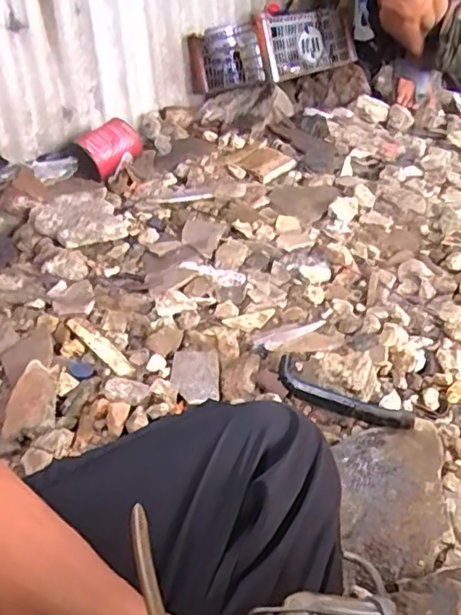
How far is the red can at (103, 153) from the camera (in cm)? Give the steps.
Edges: (88, 160), (136, 131)
True size ≈ 12.1 cm
Apparent size = √((136 − 88)² + (160 − 131)²) = 56 px
Focal length ≈ 580 px
Depth = focal length × true size / apparent size = 580 × 12.1 / 56 = 125.3 cm
